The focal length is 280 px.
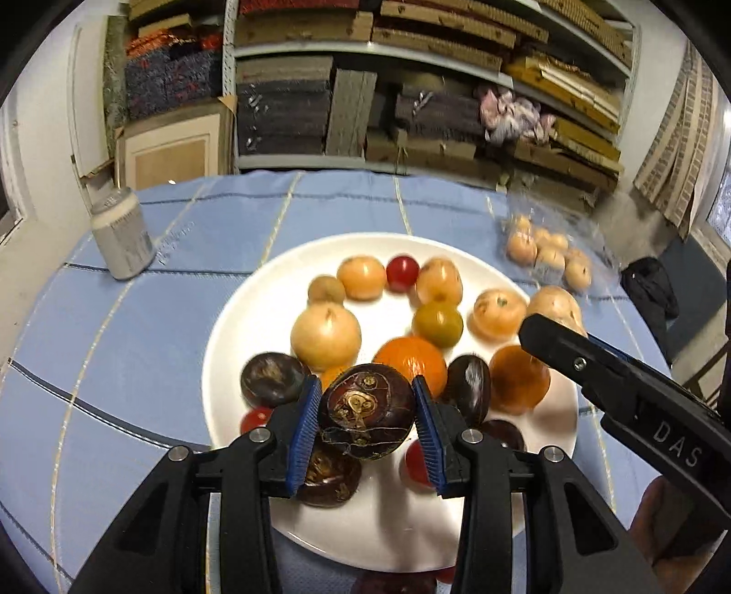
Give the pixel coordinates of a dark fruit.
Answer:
(367,418)

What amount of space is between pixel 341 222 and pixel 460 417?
28.5 cm

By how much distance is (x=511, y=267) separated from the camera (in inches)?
12.26

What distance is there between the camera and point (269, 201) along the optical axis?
0.346m

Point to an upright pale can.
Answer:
(121,237)

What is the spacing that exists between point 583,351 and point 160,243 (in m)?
0.403

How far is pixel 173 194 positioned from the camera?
35.6cm

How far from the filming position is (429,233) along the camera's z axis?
335mm

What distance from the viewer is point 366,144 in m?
1.050

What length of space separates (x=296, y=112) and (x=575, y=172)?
50.52 inches

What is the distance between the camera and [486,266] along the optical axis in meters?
0.243

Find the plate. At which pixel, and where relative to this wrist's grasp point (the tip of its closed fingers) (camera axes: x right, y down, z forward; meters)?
(238, 329), offset (-0.085, -0.023, 0.042)

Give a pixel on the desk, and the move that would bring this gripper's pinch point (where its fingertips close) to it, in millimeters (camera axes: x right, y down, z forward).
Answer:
(137, 356), offset (-190, 3, 43)

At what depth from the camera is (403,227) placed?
1.106 ft

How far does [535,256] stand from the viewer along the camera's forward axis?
30.2 centimetres

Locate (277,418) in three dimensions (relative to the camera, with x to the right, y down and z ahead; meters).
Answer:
(-0.031, 0.038, 0.090)

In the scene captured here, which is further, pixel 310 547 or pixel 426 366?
pixel 426 366

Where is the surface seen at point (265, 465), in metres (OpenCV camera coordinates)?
(-0.029, 0.044, 0.068)

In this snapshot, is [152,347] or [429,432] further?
[152,347]

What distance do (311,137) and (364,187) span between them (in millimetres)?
843
